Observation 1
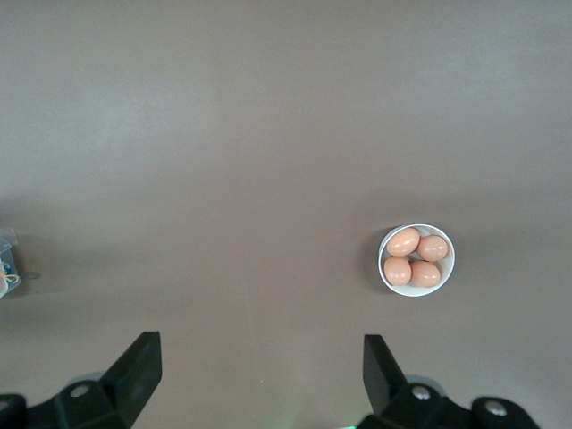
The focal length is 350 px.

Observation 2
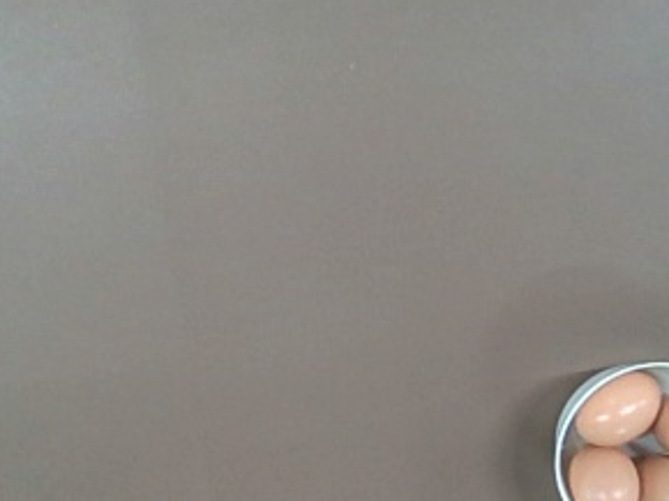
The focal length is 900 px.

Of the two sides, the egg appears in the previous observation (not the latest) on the right.
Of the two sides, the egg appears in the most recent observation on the right.
